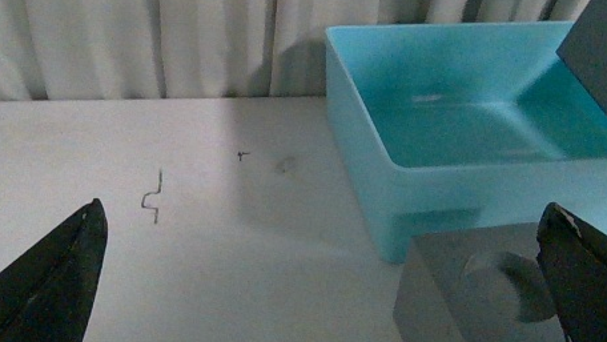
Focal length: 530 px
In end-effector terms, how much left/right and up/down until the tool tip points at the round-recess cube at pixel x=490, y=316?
Right 11.3 cm, down 17.4 cm
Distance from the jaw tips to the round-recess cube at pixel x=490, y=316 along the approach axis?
10.9 cm
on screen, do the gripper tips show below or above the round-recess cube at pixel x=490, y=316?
Above
